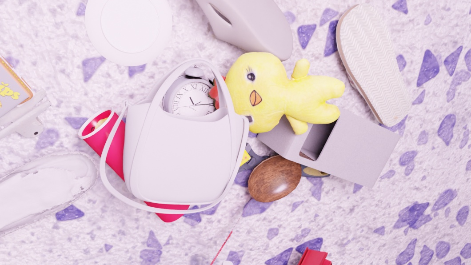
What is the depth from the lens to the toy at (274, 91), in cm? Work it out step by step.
Opposite edges: (227, 87), (344, 87)
Actual size parallel to the image plane ≈ 18.9 cm
Size in pixels = 344 - 227 = 117 px
Focal length ≈ 410 px
Distance from the camera = focal length · actual size / size in pixels = 410 · 18.9 / 117 = 66.2 cm
